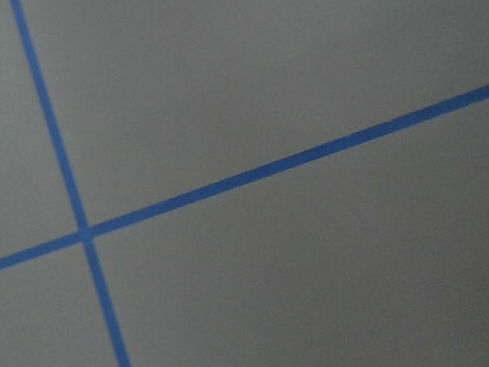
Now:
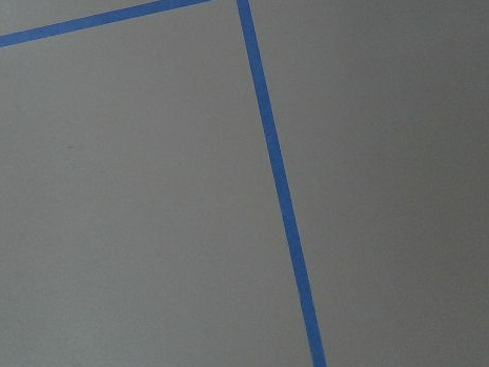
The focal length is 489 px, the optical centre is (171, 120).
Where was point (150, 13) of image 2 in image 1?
[7, 268]
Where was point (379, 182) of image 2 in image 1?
out of view
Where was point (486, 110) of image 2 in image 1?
[336, 343]
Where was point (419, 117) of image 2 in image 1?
[269, 356]
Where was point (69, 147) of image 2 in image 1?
out of view
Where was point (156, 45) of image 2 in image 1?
[14, 301]
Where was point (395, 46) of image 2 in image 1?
[236, 281]
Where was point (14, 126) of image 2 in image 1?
out of view
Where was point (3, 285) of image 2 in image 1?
out of view
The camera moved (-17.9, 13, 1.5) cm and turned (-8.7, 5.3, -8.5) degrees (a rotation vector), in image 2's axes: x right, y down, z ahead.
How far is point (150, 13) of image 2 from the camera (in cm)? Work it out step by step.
In image 1: (7, 268)
Lens distortion: small
Corrected for the turn = (7, 268) rotated by (8.7, -5.3, 8.5) degrees = (-54, 165)
Shift in x = -54 - 150 = -204 px
Pixels from centre = -54 - 171 = -225 px
Depth = (focal length * move right - pixels from centre * move ahead) / shift = (489 * (-17.9) - (-225) * 1.5) / (-204) = (-8753.1 - (-337.5)) / (-204) = -8415.6 / (-204) = 41.3 cm
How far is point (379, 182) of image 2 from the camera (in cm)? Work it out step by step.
In image 1: out of view, so can't triangulate
Depth by eye ~ 38.6 cm
